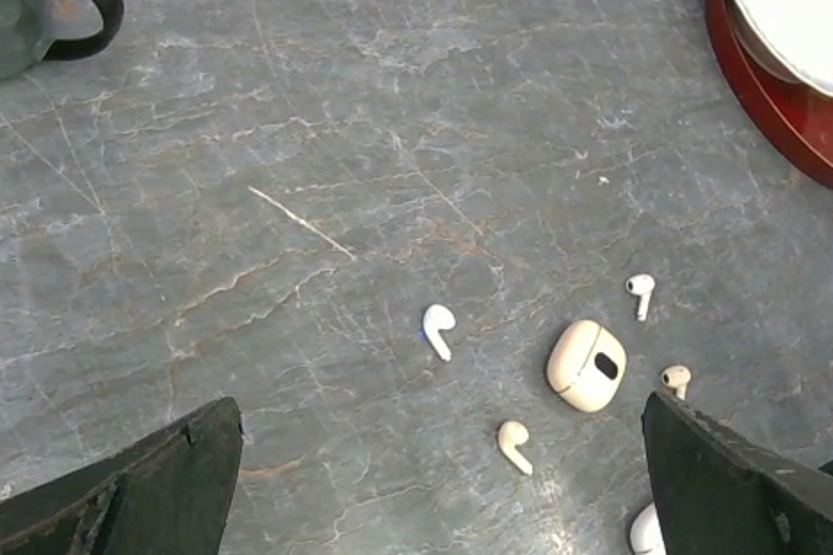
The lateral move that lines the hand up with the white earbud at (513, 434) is 4 centimetres right.
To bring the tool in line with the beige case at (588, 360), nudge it right.
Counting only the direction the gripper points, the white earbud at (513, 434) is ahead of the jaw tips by 12 centimetres.
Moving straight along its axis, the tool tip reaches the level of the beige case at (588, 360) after 17 centimetres.
